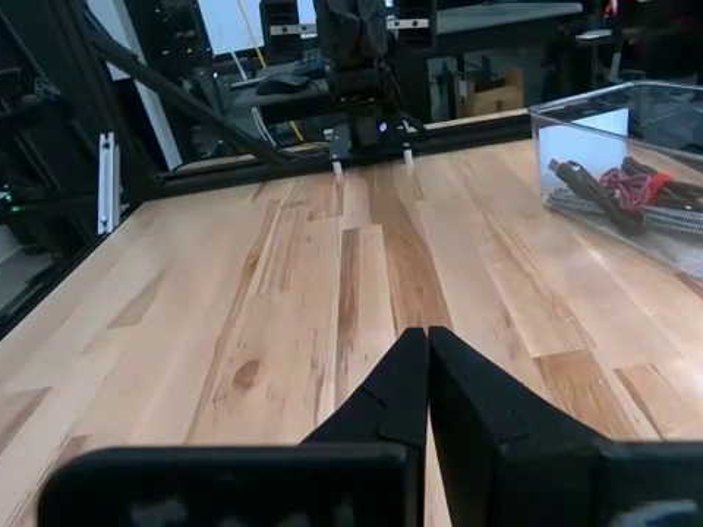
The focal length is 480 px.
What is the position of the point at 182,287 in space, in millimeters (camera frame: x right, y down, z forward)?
(-166, 24, 480)

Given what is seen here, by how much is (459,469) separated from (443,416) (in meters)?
0.011

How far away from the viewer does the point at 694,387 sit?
0.262 meters

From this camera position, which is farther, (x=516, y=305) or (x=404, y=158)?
(x=404, y=158)

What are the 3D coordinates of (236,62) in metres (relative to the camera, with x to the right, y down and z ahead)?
(-0.698, -1.234, 2.944)

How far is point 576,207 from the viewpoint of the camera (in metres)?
0.447

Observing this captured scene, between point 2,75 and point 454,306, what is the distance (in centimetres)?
84.0

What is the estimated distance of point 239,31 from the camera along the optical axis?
284.4 cm

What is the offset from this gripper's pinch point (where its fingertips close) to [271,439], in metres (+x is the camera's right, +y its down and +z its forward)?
(-0.067, 0.089, 0.185)

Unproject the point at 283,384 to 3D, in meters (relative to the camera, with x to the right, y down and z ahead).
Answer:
(-0.047, 0.084, 0.334)

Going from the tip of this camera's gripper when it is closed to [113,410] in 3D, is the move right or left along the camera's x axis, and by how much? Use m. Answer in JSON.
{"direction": "left", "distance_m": 0.184}

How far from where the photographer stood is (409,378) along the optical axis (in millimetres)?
76

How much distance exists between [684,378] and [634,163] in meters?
0.175

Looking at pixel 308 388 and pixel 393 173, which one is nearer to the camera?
pixel 308 388

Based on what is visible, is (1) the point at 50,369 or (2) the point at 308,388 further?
(1) the point at 50,369

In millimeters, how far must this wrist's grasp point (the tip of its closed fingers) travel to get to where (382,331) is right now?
256

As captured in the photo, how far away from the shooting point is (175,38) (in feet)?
10.732

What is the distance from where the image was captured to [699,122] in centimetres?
43.3

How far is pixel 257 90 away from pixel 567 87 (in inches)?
80.62

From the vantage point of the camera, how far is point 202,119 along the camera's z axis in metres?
0.686

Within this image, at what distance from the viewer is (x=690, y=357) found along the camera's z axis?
0.924 feet

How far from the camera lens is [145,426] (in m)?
0.323

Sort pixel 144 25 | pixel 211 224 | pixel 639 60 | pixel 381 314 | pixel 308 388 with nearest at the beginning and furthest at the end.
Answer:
pixel 308 388 → pixel 381 314 → pixel 211 224 → pixel 639 60 → pixel 144 25

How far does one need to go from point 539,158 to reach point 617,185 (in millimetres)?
97

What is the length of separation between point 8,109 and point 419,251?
732 millimetres

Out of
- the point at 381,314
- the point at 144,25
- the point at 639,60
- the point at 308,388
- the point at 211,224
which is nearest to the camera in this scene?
the point at 308,388

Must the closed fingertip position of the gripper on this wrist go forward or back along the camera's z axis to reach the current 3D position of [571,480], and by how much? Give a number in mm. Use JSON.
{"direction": "back", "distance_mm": 69}
